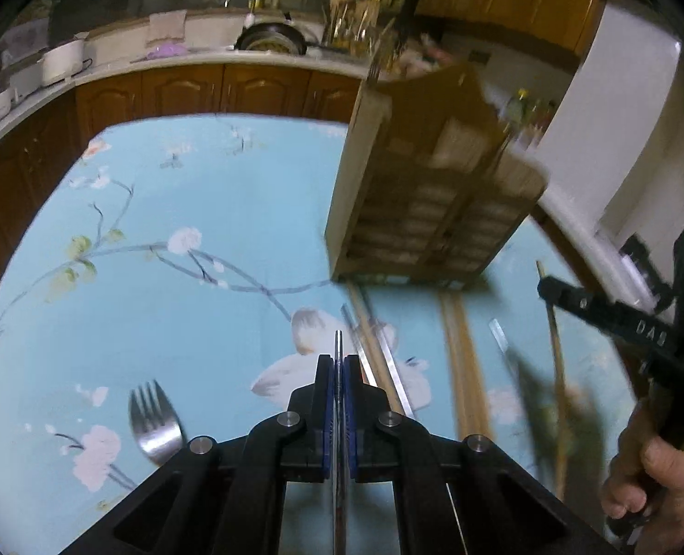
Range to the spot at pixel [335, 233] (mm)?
194 mm

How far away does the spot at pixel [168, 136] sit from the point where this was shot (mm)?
313 mm

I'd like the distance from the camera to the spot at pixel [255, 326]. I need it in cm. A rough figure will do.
17 cm

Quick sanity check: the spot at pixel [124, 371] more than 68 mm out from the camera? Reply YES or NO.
YES

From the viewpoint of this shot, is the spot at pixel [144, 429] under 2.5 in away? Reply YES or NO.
NO

